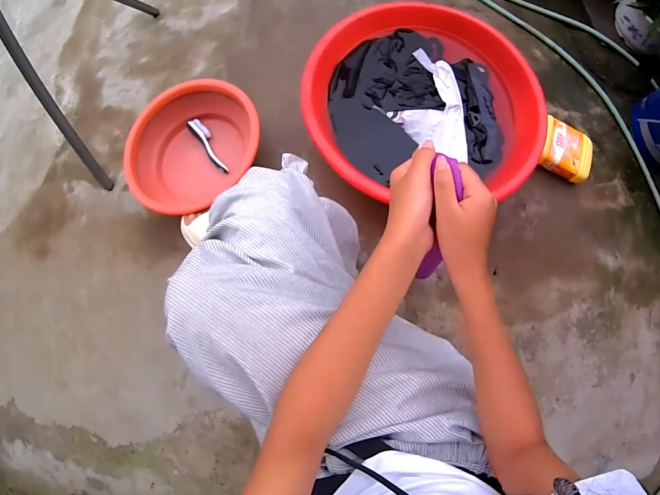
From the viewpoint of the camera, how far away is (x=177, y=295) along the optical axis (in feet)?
1.153

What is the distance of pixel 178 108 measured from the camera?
3.148 ft

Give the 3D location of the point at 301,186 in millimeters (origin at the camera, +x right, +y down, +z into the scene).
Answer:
(-39, -82, 505)

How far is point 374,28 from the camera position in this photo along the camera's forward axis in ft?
2.802

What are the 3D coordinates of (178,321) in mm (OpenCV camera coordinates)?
(-148, 72, 342)

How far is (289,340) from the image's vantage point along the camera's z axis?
1.183ft

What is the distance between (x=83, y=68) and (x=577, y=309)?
1.830 meters

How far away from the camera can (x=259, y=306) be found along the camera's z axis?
358 mm

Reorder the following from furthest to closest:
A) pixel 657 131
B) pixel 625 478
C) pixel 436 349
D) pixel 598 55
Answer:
pixel 598 55 > pixel 657 131 > pixel 436 349 > pixel 625 478

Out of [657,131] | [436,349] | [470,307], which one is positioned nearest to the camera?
[470,307]

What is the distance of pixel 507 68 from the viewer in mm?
807

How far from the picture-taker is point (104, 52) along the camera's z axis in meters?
1.082

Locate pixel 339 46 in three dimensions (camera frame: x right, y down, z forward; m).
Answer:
(0.023, -0.495, 0.837)

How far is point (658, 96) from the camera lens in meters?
0.752

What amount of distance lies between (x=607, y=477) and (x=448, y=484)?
7.08 inches

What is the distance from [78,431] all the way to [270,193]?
1.094 metres

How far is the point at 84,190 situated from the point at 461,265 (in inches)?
45.69

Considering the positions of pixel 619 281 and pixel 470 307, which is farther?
pixel 619 281

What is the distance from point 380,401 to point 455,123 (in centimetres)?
72.0

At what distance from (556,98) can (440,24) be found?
0.446 m

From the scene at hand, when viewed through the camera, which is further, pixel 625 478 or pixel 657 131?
pixel 657 131

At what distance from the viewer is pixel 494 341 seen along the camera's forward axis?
339mm

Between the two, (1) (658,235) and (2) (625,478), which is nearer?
(2) (625,478)
